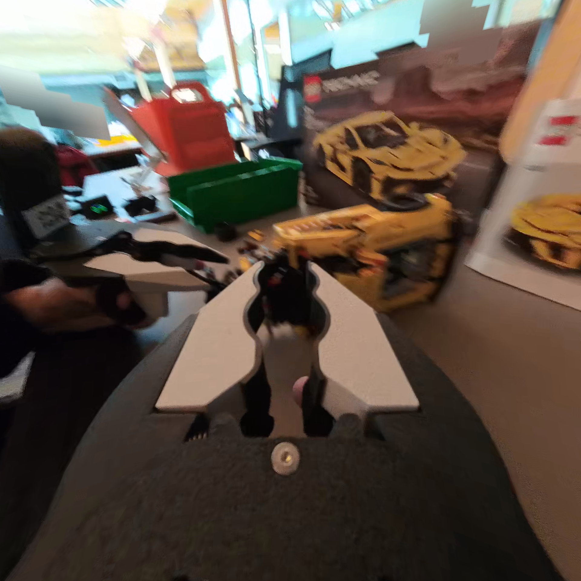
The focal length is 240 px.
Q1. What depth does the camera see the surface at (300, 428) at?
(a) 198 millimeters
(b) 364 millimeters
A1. a

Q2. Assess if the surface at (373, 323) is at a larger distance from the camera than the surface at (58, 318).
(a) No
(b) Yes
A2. a

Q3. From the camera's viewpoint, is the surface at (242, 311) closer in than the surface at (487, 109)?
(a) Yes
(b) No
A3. a

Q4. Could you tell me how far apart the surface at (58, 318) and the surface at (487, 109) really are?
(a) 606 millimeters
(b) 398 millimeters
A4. a

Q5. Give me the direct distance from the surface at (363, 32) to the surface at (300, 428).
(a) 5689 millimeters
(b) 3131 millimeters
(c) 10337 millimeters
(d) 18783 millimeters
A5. a

